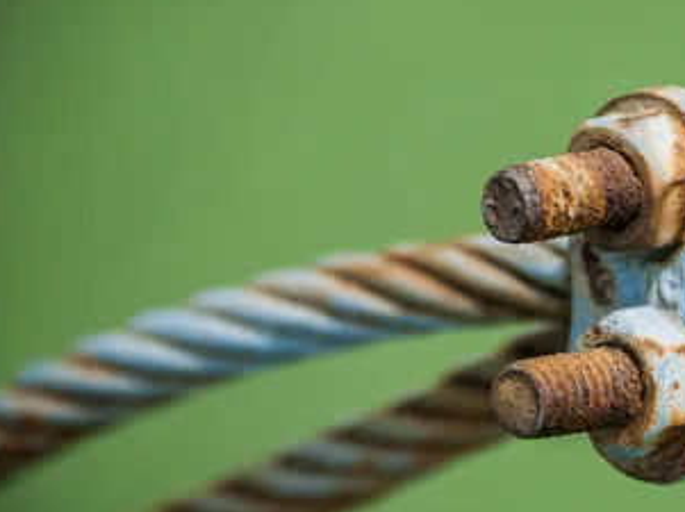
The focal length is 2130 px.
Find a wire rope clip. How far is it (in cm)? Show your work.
Position in the image: (661, 283)
Endpoints: (652, 479), (670, 87)
Size in the image = √((670 − 652)² + (479 − 87)²) = 392 px
Real size ≈ 4.9 cm
Distance = focal length × real size ÷ size in the image = 2130 × 4.9 ÷ 392 = 26.6 cm
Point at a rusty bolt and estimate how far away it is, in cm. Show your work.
Position in the image: (560, 196)
Endpoints: (483, 210), (638, 183)
Size in the image = √((638 − 483)² + (210 − 183)²) = 157 px
Real size ≈ 1.9 cm
Distance = focal length × real size ÷ size in the image = 2130 × 1.9 ÷ 157 = 25.8 cm
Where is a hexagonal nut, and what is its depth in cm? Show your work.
Position in the image: (663, 394)
Endpoints: (645, 308), (672, 479)
Size in the image = √((672 − 645)² + (479 − 308)²) = 173 px
Real size ≈ 2.1 cm
Distance = focal length × real size ÷ size in the image = 2130 × 2.1 ÷ 173 = 25.9 cm
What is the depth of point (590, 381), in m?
0.256
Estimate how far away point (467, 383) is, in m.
0.324
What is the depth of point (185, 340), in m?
0.327
